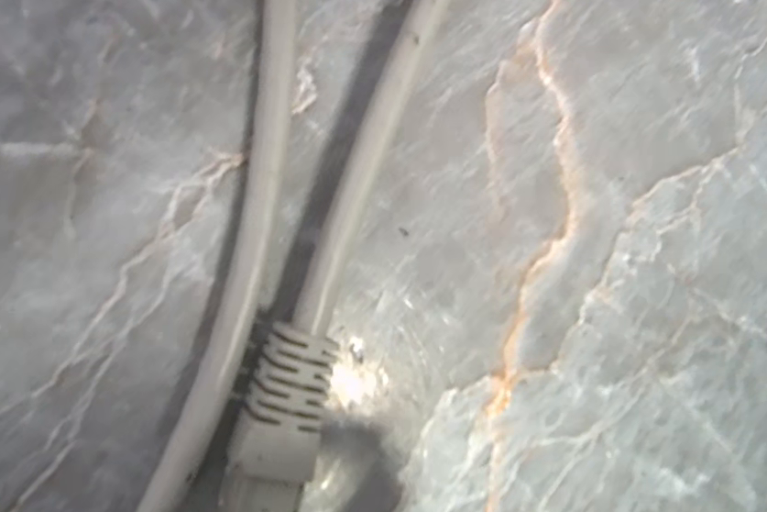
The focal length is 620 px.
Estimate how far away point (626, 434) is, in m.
0.13
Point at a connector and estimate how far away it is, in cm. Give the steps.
Location: (276, 438)
Edges: (226, 470), (304, 485)
Size in pixels = sqrt((304 - 226)**2 + (485 - 470)**2) = 79 px
Real size ~ 1.3 cm
Distance = focal length * real size / size in pixels = 620 * 1.3 / 79 = 10.2 cm
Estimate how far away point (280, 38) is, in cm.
10.6
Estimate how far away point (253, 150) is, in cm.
10.5
